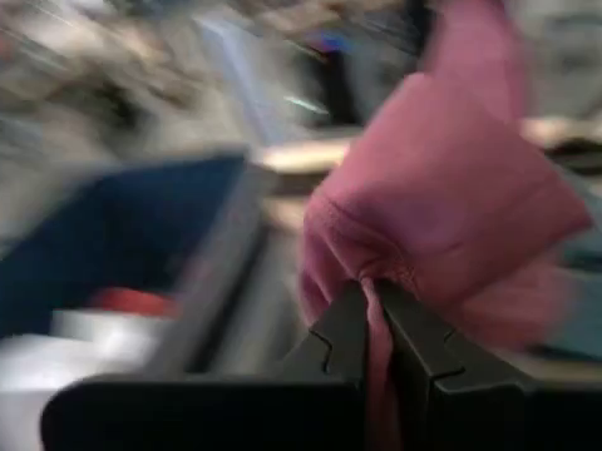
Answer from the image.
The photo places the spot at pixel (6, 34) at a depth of three thousand one hundred sixty-six millimetres.
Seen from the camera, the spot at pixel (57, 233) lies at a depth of four hundred ninety millimetres.
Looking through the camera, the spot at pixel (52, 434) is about thirty-eight millimetres away.
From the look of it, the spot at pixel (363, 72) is two thousand one hundred thirty-two millimetres from the camera.
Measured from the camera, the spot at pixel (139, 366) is two hundred forty-eight millimetres away.
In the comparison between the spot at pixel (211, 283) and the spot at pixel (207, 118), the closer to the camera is the spot at pixel (211, 283).
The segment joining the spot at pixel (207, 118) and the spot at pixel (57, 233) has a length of three thousand four hundred eighteen millimetres.
